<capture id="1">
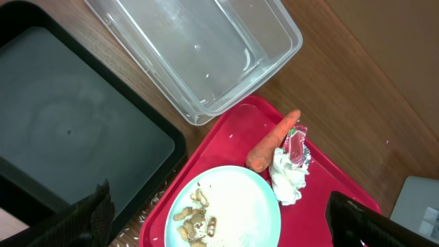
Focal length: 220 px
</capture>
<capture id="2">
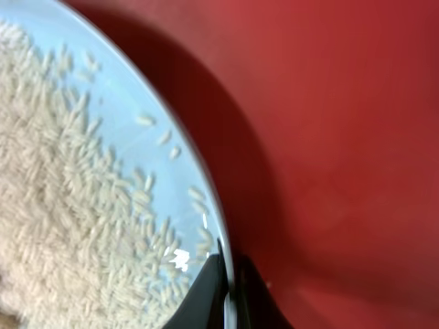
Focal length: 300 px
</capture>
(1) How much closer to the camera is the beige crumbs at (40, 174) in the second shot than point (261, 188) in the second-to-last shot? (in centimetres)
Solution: 25.0
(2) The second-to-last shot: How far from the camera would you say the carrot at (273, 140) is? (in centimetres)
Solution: 35.8
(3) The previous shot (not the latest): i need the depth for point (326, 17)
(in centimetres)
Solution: 47.6
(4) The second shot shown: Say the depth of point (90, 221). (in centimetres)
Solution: 10.8
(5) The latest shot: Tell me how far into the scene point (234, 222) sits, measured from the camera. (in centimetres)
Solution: 9.9
